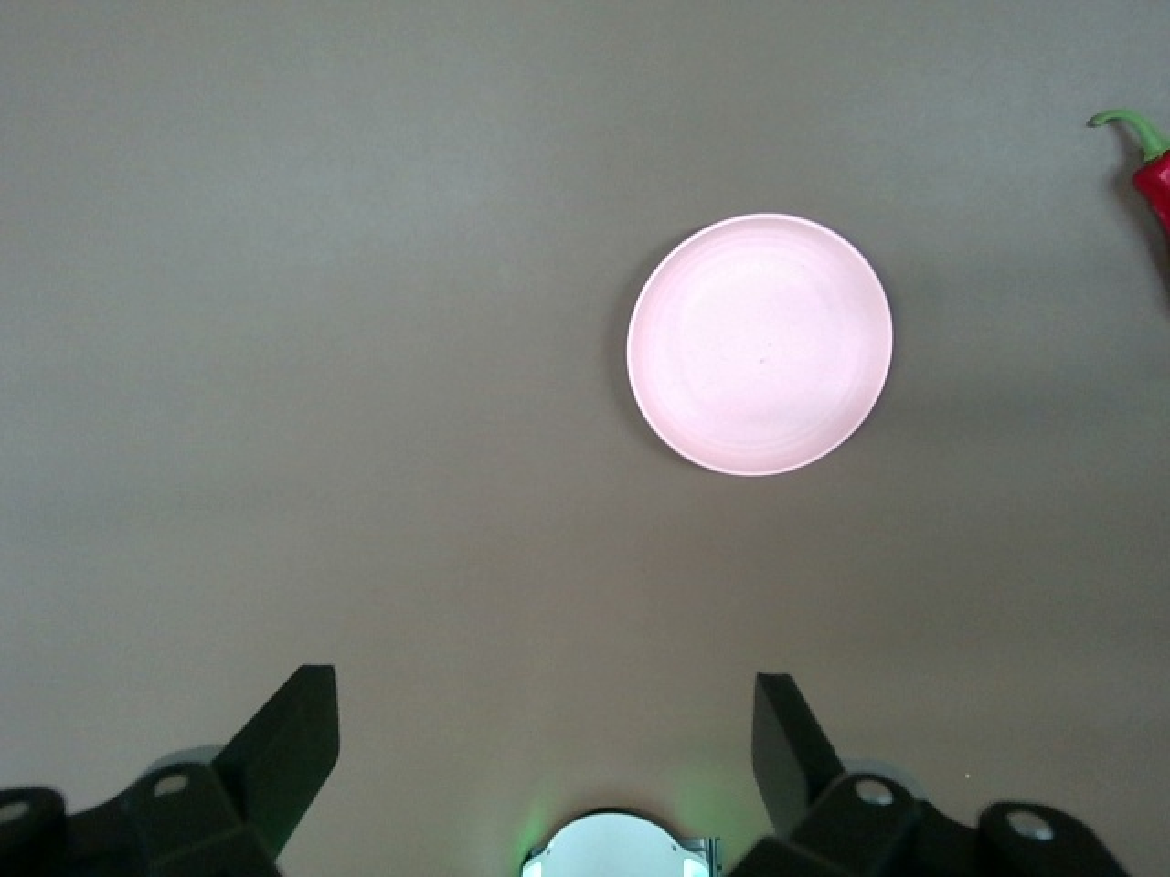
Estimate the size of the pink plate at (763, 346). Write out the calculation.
Real span ≈ 20.0 cm
Edge pixels: (626, 345), (893, 345)
Span in the image = 893 - 626 = 267 px
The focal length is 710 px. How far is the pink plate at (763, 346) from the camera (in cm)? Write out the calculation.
Depth = focal length · real span / span in the image = 710 · 20.0 / 267 = 53.2 cm
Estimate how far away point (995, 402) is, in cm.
56.0
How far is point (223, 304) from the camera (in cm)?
57.3
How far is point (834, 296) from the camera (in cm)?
53.8
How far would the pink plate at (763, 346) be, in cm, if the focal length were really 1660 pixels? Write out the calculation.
Depth = focal length · real span / span in the image = 1660 · 20.0 / 267 = 124.3 cm
